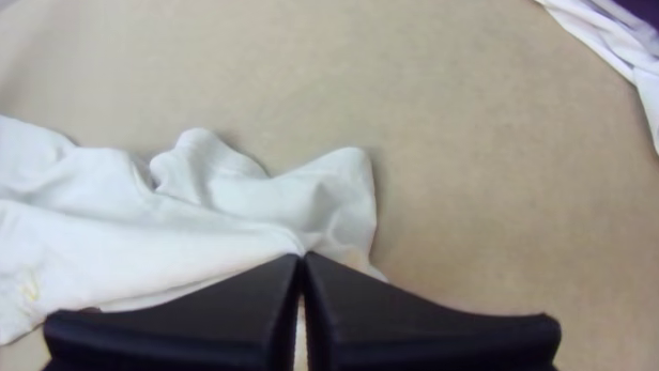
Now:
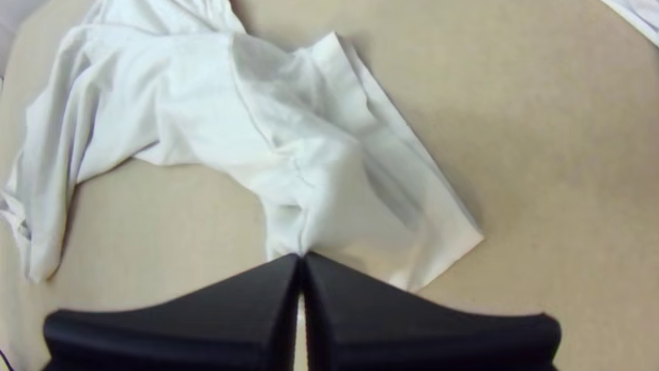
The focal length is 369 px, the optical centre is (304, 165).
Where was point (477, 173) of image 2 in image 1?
[444, 199]
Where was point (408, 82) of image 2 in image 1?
[376, 103]
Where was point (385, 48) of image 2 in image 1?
[356, 68]
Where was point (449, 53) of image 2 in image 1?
[422, 78]
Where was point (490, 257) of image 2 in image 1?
[455, 287]
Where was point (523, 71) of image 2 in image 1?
[496, 100]
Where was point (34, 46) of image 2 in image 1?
[5, 37]
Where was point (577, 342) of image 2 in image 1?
out of view
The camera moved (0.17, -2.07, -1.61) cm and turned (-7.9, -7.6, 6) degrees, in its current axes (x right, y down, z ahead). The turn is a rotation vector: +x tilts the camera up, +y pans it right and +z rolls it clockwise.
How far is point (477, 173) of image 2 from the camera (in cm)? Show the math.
Match in image 1: (444, 199)
Lens distortion: too large to triangulate
Depth by eye ≈ 19.3 cm
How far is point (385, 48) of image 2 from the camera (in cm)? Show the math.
Match in image 1: (356, 68)
Lens distortion: too large to triangulate
Depth by eye ≈ 23.0 cm
